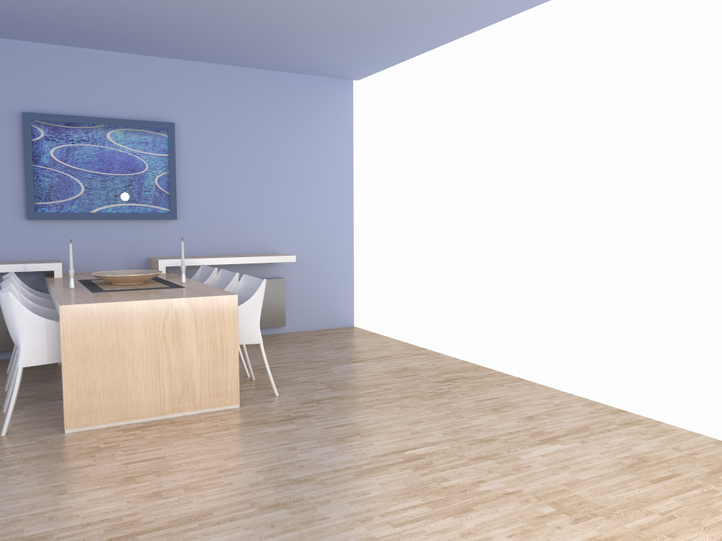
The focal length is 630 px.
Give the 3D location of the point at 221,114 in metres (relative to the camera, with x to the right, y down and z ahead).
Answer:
(-1.37, -1.53, 6.11)

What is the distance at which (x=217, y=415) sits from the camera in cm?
378

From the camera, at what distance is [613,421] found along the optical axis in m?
3.65

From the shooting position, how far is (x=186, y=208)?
601cm

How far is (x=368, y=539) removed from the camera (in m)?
2.31

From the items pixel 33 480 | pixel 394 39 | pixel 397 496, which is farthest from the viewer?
pixel 394 39

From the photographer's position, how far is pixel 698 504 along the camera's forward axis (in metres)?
2.58

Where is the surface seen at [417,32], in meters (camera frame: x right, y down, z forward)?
(0.46, -1.93, 5.07)

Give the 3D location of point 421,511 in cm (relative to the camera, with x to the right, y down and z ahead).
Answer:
(24, 98, 253)

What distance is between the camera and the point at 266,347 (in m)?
5.82

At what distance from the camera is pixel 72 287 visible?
4.31 metres

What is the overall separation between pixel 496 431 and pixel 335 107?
4284 mm

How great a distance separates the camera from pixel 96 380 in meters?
3.53

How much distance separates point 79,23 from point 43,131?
1.03 metres

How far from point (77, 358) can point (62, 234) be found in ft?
7.96

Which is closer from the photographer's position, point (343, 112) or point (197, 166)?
point (197, 166)

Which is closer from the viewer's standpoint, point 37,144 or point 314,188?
point 37,144

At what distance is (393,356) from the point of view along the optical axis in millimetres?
5410

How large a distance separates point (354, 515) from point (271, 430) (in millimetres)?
1133

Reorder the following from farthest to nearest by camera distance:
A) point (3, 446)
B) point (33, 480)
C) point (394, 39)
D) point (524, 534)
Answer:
point (394, 39), point (3, 446), point (33, 480), point (524, 534)

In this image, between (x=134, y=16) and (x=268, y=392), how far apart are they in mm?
2945

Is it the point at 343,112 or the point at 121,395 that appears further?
the point at 343,112

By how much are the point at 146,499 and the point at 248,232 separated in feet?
12.9
